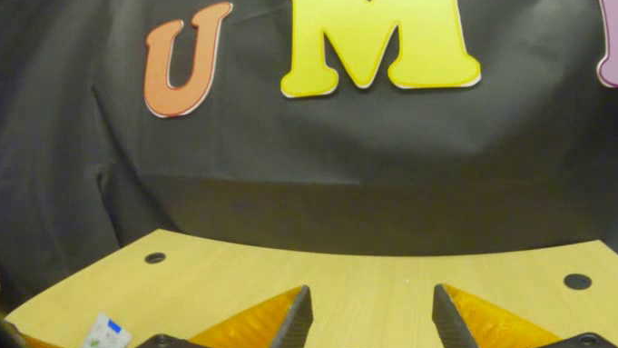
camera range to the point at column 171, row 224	0.73 metres
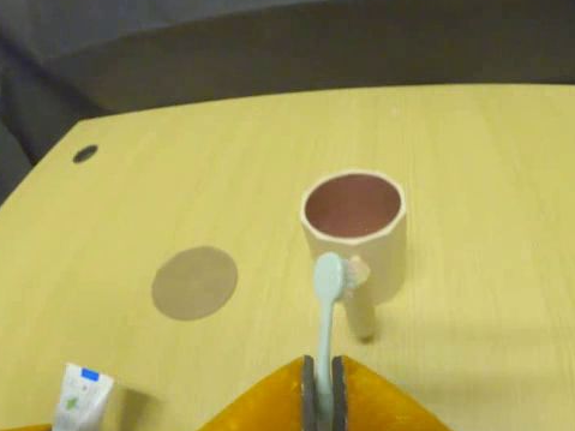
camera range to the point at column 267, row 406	0.11 metres
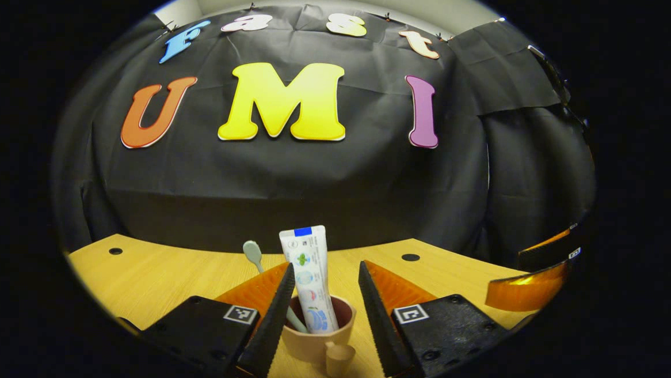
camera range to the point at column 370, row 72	0.50 metres
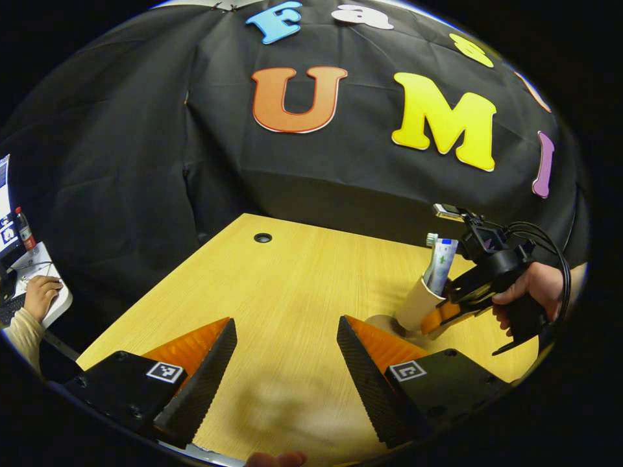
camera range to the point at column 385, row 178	0.54 metres
